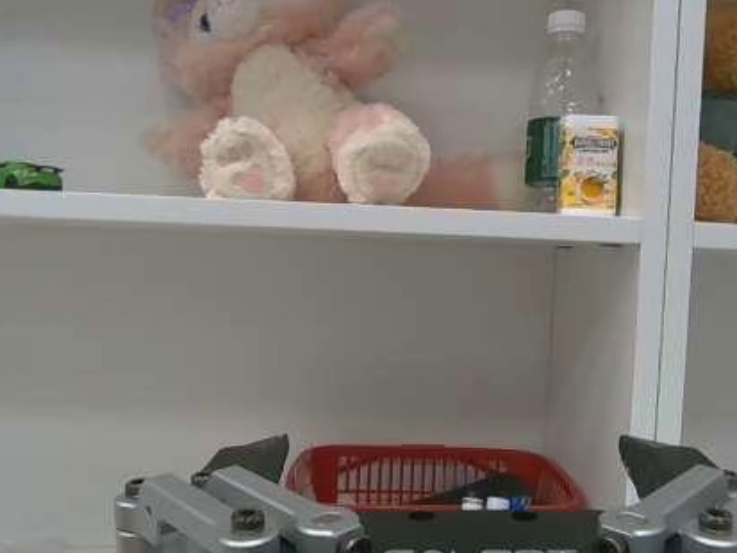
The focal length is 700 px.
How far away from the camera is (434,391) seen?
72.3 cm

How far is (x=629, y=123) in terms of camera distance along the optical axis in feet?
1.70

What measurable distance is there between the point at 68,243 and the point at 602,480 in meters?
0.55

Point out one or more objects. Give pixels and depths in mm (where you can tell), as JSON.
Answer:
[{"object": "red plastic mesh basket", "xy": [434, 473]}, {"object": "fuzzy cloth plush toy", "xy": [291, 77], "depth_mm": 605}]

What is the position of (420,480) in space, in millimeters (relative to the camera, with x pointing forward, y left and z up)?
(713, -54, -211)

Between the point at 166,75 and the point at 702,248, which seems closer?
the point at 702,248

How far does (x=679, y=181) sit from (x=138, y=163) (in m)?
0.51

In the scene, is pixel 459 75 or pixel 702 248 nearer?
pixel 702 248

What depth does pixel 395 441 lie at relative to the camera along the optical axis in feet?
2.38

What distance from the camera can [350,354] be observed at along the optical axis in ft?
2.37

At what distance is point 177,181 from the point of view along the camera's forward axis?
718mm

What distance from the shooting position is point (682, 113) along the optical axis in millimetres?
475

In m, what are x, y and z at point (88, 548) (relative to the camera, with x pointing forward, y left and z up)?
(0.727, 0.285, -0.279)

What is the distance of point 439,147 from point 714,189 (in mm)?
289

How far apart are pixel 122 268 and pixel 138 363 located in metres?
0.10

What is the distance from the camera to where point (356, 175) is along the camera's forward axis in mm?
521

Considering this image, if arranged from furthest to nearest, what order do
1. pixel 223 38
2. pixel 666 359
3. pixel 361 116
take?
pixel 223 38 → pixel 361 116 → pixel 666 359

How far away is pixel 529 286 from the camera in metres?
0.72
